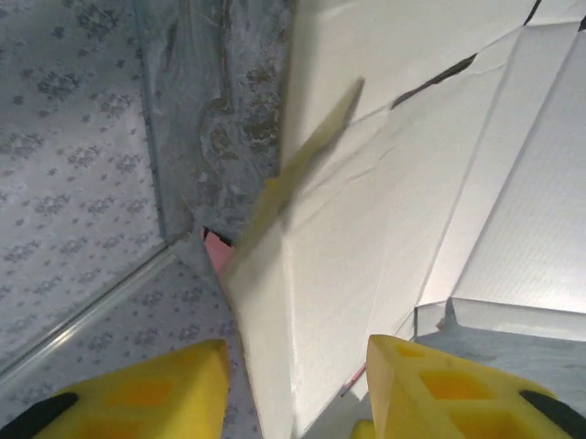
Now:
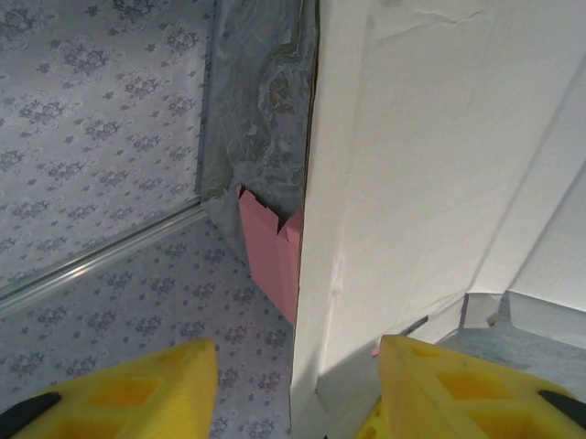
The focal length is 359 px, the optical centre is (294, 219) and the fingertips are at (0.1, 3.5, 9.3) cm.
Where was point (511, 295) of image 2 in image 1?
[454, 301]
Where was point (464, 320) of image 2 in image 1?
[417, 330]
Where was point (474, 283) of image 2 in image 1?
[421, 299]
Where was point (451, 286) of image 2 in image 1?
[403, 307]
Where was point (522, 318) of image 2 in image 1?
[466, 318]
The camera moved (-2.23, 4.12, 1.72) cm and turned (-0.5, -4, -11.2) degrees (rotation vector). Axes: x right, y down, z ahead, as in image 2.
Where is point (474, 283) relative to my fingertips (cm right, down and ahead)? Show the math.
Same point in image 1: (421, 299)
Lens distortion: small
Without the rotation = (421, 299) rotated by (0.5, 4, 11.2) degrees = (431, 324)
Parallax in x = 431 - 474 = -43 px
Pixels from centre = 431 - 294 = 137 px
Depth = (focal length * move right - pixels from centre * move ahead) / parallax = (359 * (-2.23) - 137 * 1.72) / (-43) = (-800.57 - 235.64) / (-43) = -1036.21 / (-43) = 24.1 cm
Right of the camera ≈ 12.2 cm
Down from the camera ≈ 4.4 cm
From the fingertips = (right, down, depth) - fingertips = (12.2, 4.4, 24.1) - (0.1, 3.5, 9.3) = (12.1, 0.9, 14.8) cm
Between the fingers? no
